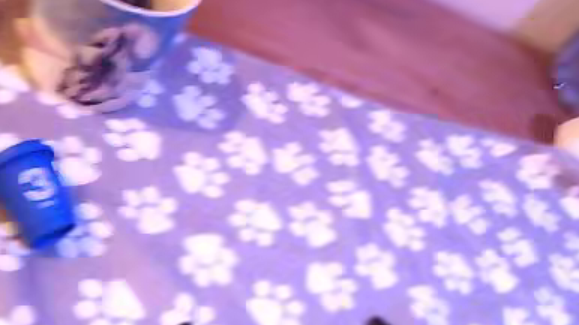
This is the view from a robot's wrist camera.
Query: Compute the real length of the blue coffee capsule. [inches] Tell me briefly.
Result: I'd put the blue coffee capsule at 1.8 in.
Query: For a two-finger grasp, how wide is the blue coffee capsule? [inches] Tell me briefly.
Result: The blue coffee capsule: about 1.1 in.
